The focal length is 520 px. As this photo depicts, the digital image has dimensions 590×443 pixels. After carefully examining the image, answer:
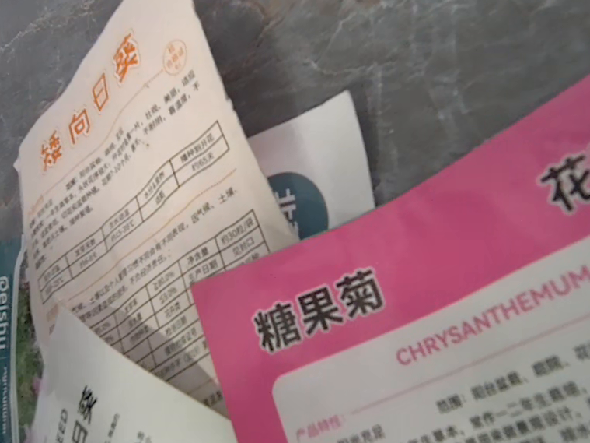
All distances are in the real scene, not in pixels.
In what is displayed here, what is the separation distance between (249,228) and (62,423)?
0.08m

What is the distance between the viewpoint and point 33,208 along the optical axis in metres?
0.18

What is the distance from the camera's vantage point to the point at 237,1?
15.8cm

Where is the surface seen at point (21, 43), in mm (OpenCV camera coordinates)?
(-130, -78, 237)

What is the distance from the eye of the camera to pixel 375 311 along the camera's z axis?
108 mm

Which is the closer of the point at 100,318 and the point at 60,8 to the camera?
the point at 100,318

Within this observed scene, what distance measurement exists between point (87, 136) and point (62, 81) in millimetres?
52

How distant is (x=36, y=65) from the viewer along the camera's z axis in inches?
8.87

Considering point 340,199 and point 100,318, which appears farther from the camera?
point 100,318

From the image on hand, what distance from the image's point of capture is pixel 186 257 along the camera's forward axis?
0.14 meters

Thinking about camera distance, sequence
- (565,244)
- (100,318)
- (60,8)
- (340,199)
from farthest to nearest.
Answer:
(60,8) → (100,318) → (340,199) → (565,244)

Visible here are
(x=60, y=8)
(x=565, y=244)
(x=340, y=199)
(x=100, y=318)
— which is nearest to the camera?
(x=565, y=244)

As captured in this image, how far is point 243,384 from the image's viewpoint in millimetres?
112

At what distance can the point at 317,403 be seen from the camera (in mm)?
108

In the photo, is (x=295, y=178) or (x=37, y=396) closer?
(x=295, y=178)

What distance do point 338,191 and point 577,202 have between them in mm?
48

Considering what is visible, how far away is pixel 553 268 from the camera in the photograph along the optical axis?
3.78 inches

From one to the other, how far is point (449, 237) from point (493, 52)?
3.7 centimetres

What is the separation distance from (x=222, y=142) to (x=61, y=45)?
123mm

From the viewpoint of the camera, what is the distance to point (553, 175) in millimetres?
100

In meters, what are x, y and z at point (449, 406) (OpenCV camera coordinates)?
(0.027, 0.031, 0.097)

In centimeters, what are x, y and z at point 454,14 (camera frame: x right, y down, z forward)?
(3.3, -4.1, 11.9)

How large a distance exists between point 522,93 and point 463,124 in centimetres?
1.2
